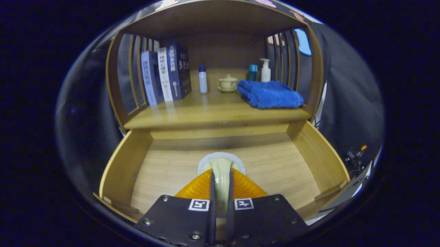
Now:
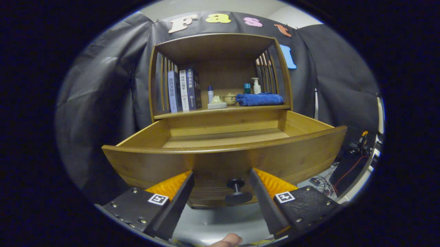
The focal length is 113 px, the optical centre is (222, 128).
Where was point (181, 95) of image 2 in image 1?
[161, 81]
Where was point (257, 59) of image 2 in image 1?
[270, 37]
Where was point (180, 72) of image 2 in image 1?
[159, 50]
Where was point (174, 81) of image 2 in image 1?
[150, 65]
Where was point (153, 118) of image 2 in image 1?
[123, 128]
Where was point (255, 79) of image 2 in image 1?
[266, 60]
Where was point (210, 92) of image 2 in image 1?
[202, 74]
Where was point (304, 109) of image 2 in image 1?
hidden
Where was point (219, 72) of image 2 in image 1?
[216, 47]
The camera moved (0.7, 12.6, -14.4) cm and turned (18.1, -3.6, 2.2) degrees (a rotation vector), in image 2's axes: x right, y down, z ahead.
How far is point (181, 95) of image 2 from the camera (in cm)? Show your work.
Same point in image 1: (161, 81)
Lens distortion: too large to triangulate
Depth ~ 53.1 cm
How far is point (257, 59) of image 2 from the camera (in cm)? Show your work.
Same point in image 1: (270, 37)
Lens distortion: too large to triangulate
Depth ~ 61.8 cm
